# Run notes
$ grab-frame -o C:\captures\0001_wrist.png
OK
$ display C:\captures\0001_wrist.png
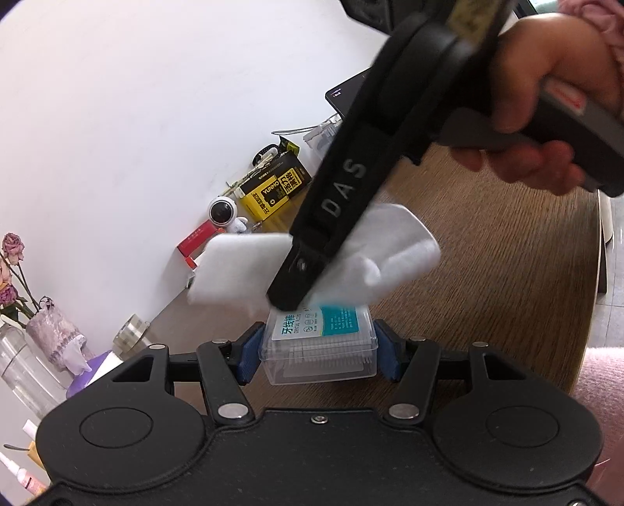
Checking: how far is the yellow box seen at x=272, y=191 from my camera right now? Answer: about 0.748 metres
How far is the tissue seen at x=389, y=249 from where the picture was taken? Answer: about 0.129 metres
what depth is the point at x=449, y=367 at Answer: about 0.092 metres
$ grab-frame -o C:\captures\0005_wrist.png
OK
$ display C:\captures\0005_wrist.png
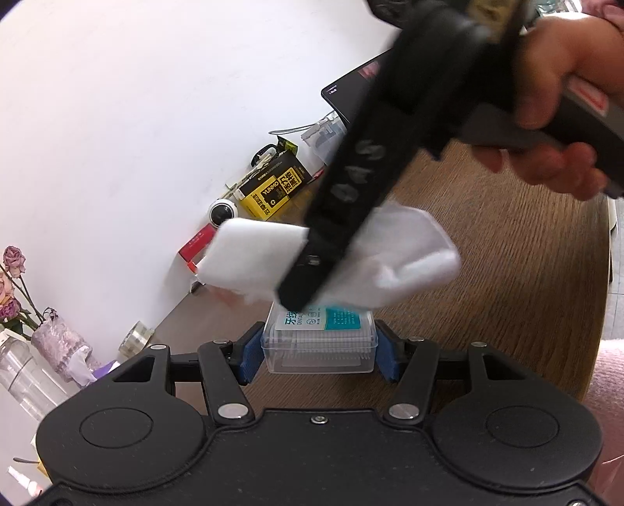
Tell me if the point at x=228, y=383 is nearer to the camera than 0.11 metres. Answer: yes
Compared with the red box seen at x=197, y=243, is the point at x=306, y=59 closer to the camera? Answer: no
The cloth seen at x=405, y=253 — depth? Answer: about 0.108 metres
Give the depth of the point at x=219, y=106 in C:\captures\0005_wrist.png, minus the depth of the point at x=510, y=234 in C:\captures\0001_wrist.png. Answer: 0.552 metres
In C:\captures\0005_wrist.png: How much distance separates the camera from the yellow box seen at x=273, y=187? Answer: about 0.740 metres
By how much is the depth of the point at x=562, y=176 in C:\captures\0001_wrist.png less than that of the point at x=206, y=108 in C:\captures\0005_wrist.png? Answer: 0.611 metres
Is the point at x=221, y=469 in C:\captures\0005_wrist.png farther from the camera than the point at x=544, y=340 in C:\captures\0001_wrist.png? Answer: no
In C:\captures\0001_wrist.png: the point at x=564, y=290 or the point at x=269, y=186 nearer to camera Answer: the point at x=564, y=290
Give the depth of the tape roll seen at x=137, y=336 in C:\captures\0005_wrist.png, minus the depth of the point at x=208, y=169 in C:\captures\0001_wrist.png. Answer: -0.157 metres
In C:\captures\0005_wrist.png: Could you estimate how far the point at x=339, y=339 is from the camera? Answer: about 0.123 metres
